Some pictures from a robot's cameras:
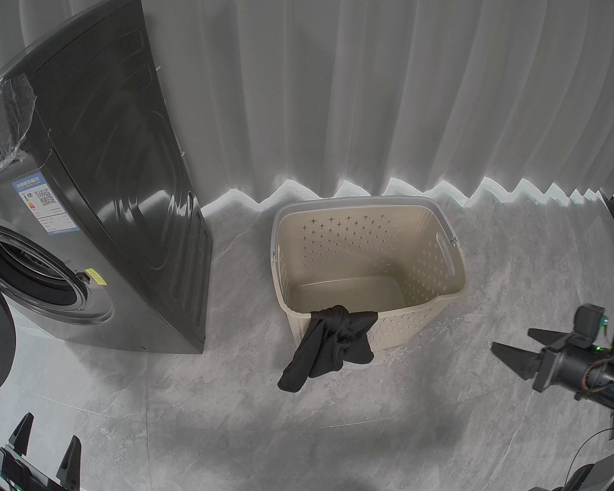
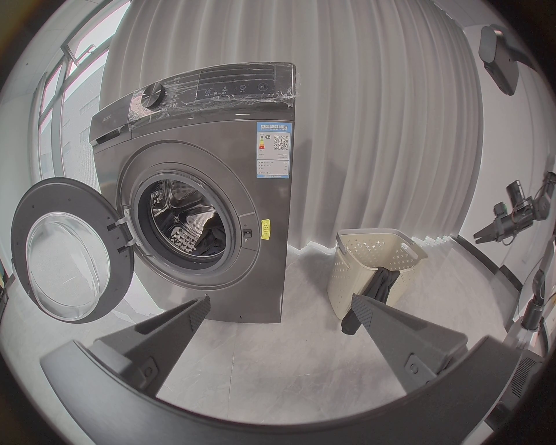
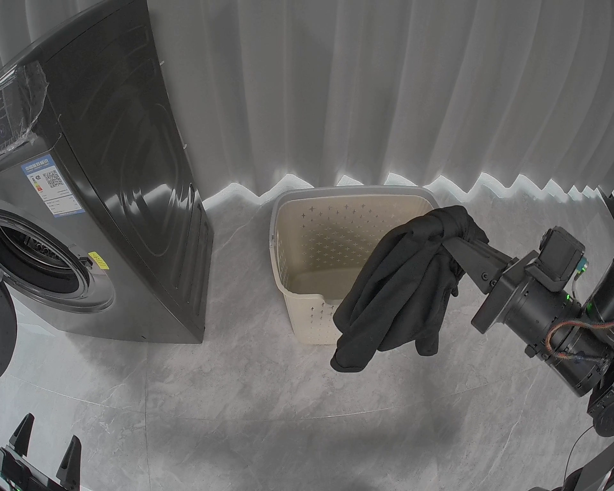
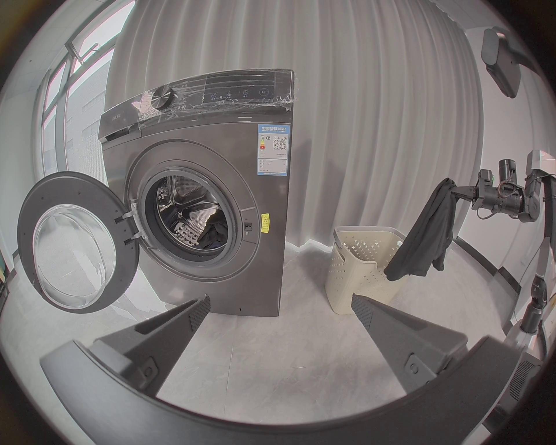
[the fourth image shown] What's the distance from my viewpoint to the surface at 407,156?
Around 804 millimetres.
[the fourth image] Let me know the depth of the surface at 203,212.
It's roughly 696 millimetres from the lens.
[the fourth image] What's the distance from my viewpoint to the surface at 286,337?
The camera is 526 millimetres from the surface at 286,337.
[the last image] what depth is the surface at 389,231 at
670 millimetres or so.
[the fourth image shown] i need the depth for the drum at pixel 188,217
712 millimetres or so.
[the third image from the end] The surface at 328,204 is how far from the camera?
I'd estimate 956 millimetres.
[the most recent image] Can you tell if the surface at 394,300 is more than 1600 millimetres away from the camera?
No
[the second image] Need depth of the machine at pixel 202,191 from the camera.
It's about 312 millimetres away.
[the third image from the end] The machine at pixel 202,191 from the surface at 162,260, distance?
Roughly 301 millimetres in a straight line.
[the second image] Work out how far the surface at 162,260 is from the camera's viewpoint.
Close to 409 millimetres.
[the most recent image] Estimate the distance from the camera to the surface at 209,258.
It's about 461 millimetres away.
